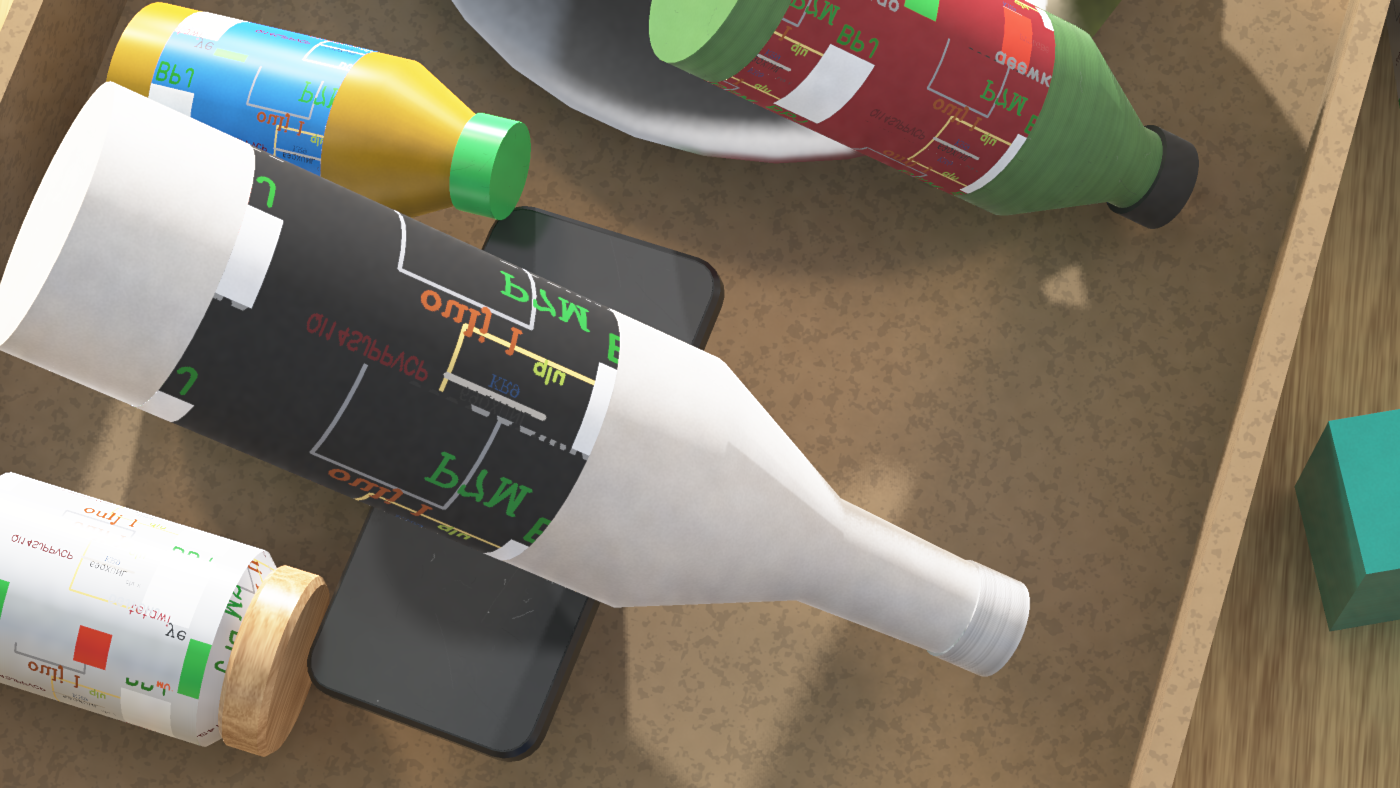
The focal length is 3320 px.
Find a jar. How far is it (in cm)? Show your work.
Position in the image: (152, 619)
Opposite edges: (113, 717), (173, 522)
Size in pixels = √((173 − 113)² + (717 − 522)²) = 204 px
Real size ≈ 6.0 cm
Depth = focal length × real size / size in pixels = 3320 × 6.0 / 204 = 97.6 cm
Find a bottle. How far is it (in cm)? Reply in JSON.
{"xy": [943, 96], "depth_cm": 97.3}
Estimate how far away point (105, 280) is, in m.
0.838
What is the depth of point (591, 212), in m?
1.066
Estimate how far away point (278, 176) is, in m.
0.867
